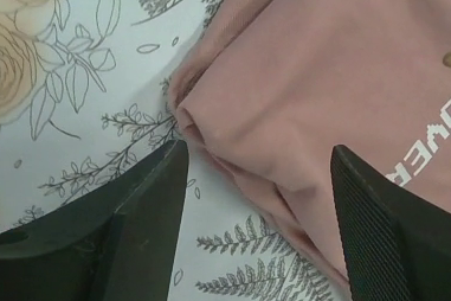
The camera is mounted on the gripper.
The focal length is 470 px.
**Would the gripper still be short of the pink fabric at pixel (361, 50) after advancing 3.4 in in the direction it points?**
No

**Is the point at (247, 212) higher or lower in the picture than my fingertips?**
Lower

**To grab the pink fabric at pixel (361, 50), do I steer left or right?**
Right

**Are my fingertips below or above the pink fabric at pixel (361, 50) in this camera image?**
Below

